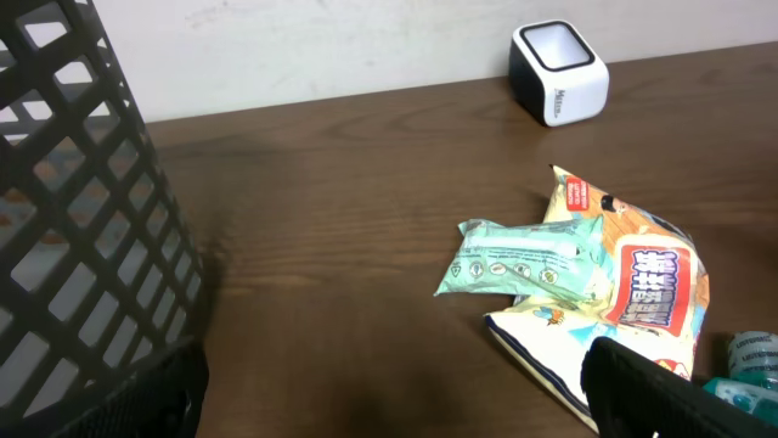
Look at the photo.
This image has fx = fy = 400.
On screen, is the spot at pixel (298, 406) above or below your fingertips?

Below.

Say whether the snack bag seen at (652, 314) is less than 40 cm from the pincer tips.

Yes.

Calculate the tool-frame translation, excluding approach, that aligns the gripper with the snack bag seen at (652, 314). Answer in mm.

Right by 170 mm; down by 95 mm.

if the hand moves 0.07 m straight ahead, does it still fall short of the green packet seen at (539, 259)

Yes.

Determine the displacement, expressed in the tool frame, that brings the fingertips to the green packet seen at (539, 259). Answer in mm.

Right by 106 mm; down by 78 mm; forward by 171 mm.

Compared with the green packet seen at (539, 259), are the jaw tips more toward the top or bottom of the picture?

Bottom.

